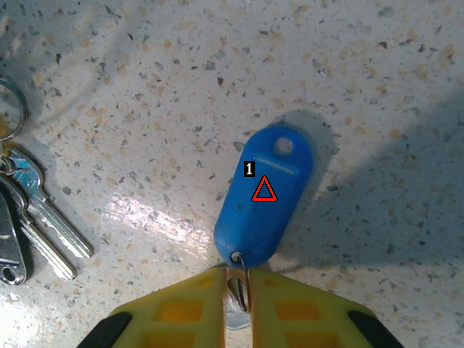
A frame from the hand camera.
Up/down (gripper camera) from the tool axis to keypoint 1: up
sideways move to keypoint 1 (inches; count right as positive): 0.3
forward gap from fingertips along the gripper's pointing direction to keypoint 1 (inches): 0.3
